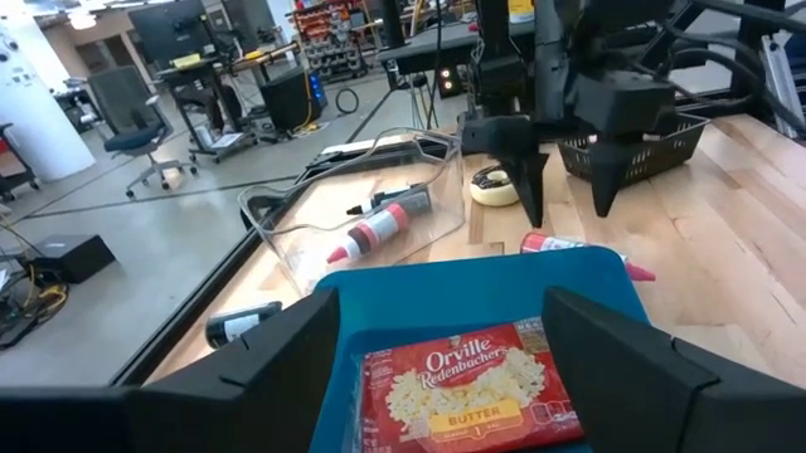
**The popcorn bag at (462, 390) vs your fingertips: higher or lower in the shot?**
Lower

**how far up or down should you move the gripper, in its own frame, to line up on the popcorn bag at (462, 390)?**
6.1 in down

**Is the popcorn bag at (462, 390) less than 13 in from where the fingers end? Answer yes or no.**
Yes

